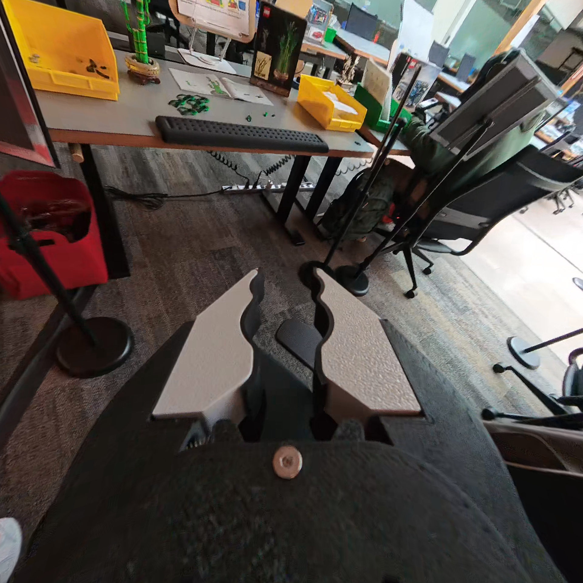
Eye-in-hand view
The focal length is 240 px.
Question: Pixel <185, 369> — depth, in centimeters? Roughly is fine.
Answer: That's 7 cm.

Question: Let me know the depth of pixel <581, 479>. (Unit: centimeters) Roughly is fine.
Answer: It's about 25 cm away.

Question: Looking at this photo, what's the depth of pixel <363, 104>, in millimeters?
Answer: 1295 mm, roughly.

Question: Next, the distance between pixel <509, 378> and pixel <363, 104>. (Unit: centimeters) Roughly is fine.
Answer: Around 189 cm.

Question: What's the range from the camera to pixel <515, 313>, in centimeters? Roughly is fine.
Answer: Roughly 205 cm.

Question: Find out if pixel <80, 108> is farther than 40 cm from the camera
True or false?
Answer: true

